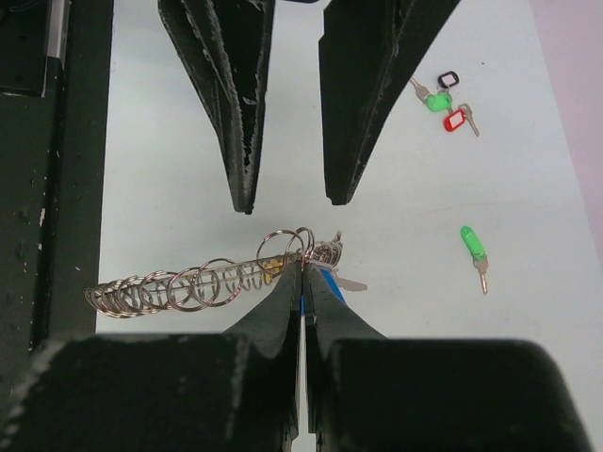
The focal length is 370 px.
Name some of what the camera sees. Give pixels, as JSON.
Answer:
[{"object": "keyring", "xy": [179, 282]}]

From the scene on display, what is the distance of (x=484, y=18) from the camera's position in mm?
613

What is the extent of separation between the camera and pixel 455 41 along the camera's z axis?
0.57 m

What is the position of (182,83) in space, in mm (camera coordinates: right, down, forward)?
(-127, -149, 375)

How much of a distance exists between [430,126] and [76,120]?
41.5 centimetres

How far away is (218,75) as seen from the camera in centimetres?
10.1

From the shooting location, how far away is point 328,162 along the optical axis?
139 millimetres

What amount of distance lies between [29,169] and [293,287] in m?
0.30

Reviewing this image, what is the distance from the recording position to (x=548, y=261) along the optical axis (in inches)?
20.69

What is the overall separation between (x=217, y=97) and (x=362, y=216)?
0.33 metres

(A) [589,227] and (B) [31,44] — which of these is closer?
(B) [31,44]

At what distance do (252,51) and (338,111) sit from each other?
4.1cm

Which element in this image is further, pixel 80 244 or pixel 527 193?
pixel 527 193

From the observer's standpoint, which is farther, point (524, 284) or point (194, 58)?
point (524, 284)

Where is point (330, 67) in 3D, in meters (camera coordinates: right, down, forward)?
(0.009, -0.057, 0.129)

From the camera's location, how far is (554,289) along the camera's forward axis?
1.690 ft

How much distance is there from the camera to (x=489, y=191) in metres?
0.51

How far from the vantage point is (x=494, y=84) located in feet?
1.90
